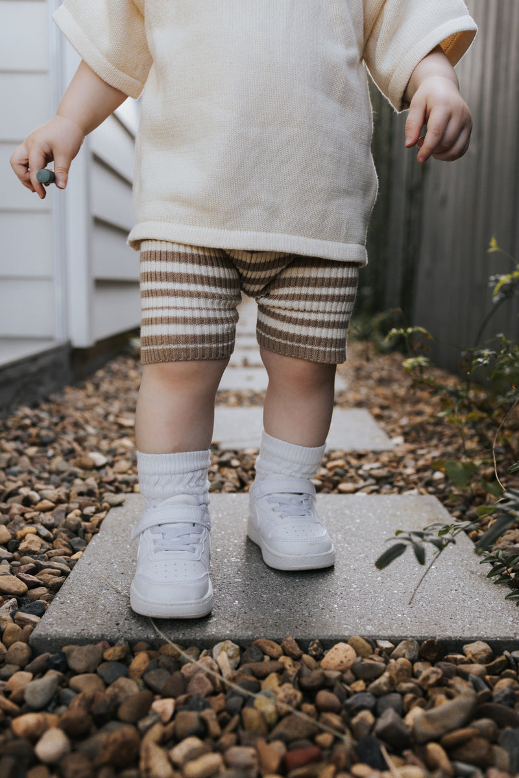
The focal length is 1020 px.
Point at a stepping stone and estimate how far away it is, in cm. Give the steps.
Pixel: (338, 435)
Opposite edges: (215, 425), (390, 438)
Apparent span = √((390 - 215)² + (438 - 425)²) = 175 px
Real span ≈ 25.7 cm
Depth = focal length · real span / apparent span = 1020 · 25.7 / 175 = 149.8 cm
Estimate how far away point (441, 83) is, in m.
0.877
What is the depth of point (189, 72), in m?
0.887
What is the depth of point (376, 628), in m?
0.834
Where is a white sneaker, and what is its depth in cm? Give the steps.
Pixel: (174, 560)
Opposite edges: (168, 618), (180, 495)
Apparent span = √((180 - 168)² + (618 - 495)²) = 124 px
Real span ≈ 10.4 cm
Depth = focal length · real span / apparent span = 1020 · 10.4 / 124 = 85.5 cm
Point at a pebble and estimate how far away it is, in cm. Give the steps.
Pixel: (444, 718)
Opposite edges: (413, 735), (475, 701)
Apparent span = √((475 - 413)² + (735 - 701)²) = 71 px
Real span ≈ 5.1 cm
Depth = focal length · real span / apparent span = 1020 · 5.1 / 71 = 73.3 cm
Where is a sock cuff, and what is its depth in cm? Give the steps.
Pixel: (172, 462)
Opposite edges: (137, 465), (210, 459)
Apparent span = √((210 - 137)² + (465 - 459)²) = 73 px
Real span ≈ 6.4 cm
Depth = focal length · real span / apparent span = 1020 · 6.4 / 73 = 89.4 cm
